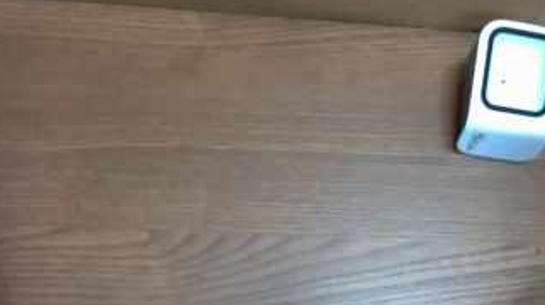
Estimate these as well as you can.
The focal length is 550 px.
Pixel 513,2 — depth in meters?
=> 0.589
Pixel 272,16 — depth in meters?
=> 0.648
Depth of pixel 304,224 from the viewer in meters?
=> 0.548
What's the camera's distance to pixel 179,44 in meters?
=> 0.634
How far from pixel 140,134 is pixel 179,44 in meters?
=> 0.111
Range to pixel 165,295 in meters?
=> 0.526
